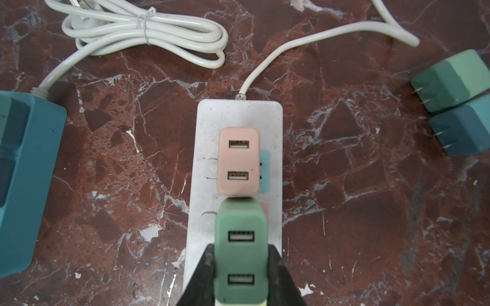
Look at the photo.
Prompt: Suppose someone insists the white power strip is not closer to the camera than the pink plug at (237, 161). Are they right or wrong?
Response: right

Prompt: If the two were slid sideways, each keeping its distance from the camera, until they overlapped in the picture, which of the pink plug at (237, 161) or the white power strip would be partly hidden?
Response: the white power strip

